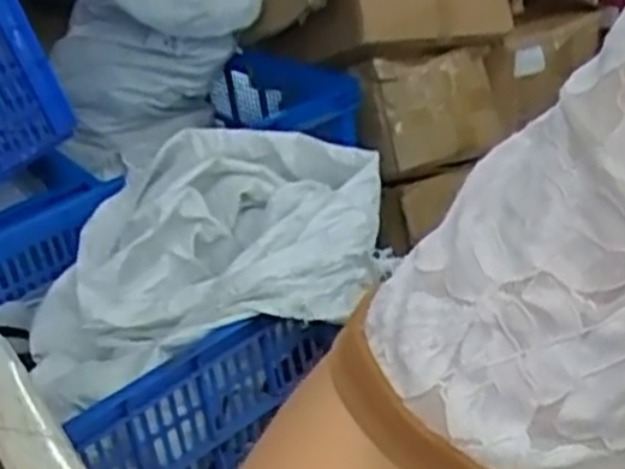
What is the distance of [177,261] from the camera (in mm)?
933

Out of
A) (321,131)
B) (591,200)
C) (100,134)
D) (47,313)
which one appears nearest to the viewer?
(591,200)

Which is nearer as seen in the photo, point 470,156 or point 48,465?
point 48,465

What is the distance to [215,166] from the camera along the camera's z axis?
0.971 m

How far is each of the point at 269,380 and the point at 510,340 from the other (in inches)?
25.56

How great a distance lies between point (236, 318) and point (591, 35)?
1485 mm

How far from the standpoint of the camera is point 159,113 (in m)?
1.766

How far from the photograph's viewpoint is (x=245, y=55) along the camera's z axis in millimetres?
1810

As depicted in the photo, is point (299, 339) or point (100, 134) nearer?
point (299, 339)

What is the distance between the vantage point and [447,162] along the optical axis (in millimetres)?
1722

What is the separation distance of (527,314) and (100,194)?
88.4cm

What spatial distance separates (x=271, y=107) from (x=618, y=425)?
1741mm

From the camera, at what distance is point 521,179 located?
272 millimetres

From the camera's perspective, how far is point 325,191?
915 millimetres

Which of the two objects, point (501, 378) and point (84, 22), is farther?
point (84, 22)

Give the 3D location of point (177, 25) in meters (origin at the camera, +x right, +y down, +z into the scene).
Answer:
(-0.259, -0.399, 1.660)

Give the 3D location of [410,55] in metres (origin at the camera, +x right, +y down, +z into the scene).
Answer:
(0.187, -0.341, 1.677)

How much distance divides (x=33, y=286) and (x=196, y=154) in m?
0.276

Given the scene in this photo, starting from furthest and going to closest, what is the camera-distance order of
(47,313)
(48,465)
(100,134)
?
(100,134) > (47,313) > (48,465)

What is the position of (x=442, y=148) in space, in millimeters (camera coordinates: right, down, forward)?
(254, -168, 1717)

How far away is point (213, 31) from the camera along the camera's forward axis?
1.738 meters

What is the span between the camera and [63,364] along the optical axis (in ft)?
2.796

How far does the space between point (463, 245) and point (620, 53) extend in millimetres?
72
